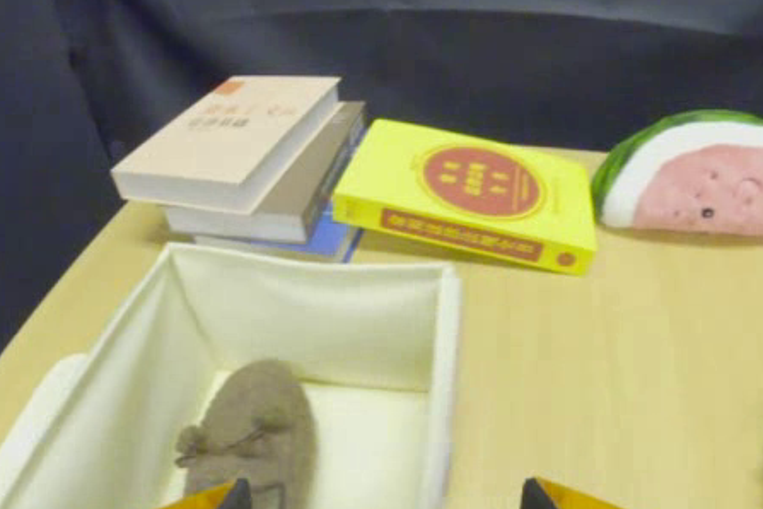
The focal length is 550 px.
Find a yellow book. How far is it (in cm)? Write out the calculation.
Pixel: (444, 188)
Endpoints: (347, 165), (593, 223)
Size in the image = √((593 − 347)² + (223 − 165)²) = 253 px
Actual size ≈ 26.4 cm
Depth = focal length × actual size / size in the image = 550 × 26.4 / 253 = 57.4 cm
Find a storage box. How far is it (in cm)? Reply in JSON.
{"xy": [354, 320], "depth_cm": 32.6}
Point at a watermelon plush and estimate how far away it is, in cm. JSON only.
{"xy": [709, 175], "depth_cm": 52.3}
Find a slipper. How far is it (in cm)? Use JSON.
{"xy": [255, 439], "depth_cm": 29.1}
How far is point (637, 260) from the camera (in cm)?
55.8
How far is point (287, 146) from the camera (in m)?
0.558
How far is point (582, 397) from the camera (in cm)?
40.7
